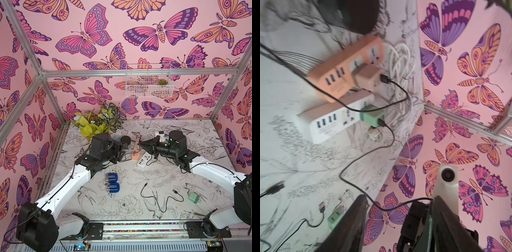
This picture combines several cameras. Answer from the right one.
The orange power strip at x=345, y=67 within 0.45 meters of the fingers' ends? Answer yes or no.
yes

